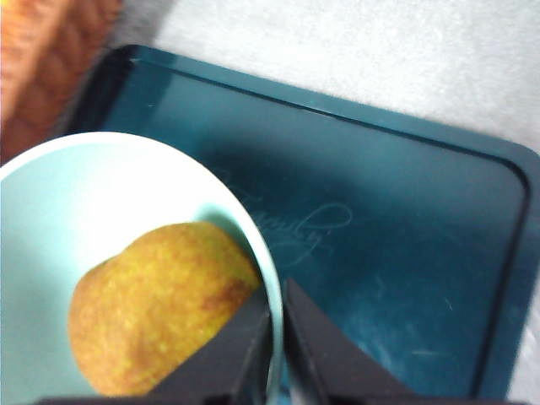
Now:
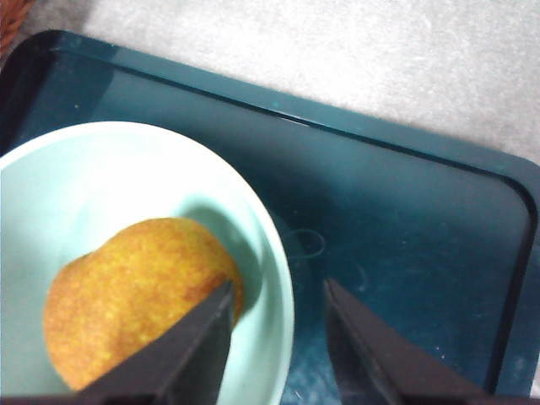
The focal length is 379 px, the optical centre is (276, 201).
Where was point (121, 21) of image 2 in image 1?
[185, 37]
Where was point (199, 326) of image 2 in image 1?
on the gripper
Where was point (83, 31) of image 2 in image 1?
[154, 45]
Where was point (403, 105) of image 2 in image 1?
[418, 102]
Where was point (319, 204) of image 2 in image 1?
[347, 183]
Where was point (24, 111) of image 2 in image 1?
[108, 110]
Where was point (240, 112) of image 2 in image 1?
[282, 109]
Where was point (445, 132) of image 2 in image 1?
[453, 124]
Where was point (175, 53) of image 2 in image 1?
[229, 62]
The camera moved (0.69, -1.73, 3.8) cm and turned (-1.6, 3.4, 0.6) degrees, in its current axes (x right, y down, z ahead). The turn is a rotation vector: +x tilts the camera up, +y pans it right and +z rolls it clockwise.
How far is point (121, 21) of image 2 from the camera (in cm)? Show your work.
In image 1: (185, 37)
Lens distortion: small
Without the rotation = (185, 37) rotated by (1.6, -3.4, -0.6) degrees = (158, 23)
Disparity in x = 158 − 121 = 37 px
Pixels from centre = 158 − 276 = -118 px
Depth = (focal length × move right − pixels from centre × move ahead) ÷ disparity = (379 × 0.69 − (-118) × 3.8) ÷ 37 = (261.51 − (-448.4)) ÷ 37 = 709.91 ÷ 37 = 19.2 cm
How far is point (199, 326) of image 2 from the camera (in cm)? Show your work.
In image 1: it moves with the camera, so can't triangulate
Depth by eye ≈ 9.1 cm
